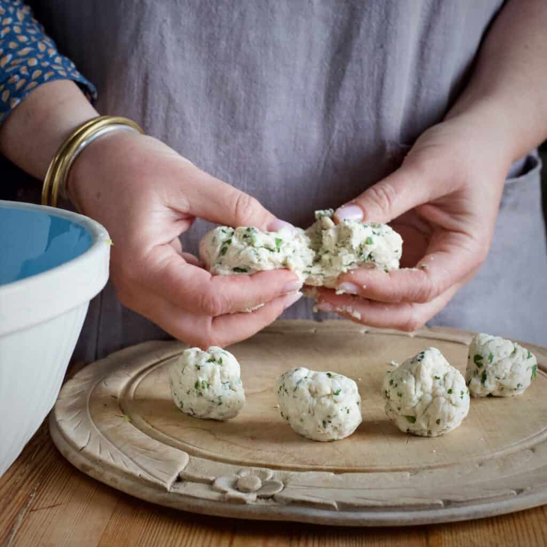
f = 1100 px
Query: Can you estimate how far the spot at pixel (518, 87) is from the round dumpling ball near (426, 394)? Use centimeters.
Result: Approximately 26 cm.
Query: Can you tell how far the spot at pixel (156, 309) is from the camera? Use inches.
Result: Approximately 27 in.
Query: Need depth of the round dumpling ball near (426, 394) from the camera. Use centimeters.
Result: Approximately 61 cm.
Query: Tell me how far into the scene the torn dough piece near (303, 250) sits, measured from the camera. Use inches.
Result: Approximately 27 in.
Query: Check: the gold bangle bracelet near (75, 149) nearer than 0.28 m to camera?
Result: Nope.
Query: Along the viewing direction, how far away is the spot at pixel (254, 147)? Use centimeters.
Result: Approximately 75 cm.
